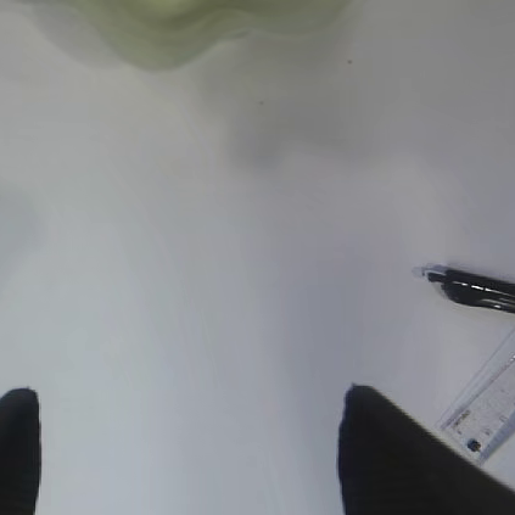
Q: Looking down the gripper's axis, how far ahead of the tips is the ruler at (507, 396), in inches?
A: 6.5 inches
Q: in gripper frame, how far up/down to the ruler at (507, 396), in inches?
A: down 3.8 inches
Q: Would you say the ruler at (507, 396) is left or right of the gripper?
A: right
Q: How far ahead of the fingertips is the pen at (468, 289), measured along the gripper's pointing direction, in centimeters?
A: 17.8 centimeters
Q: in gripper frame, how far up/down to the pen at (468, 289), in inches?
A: down 1.7 inches
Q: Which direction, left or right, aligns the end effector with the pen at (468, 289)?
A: right
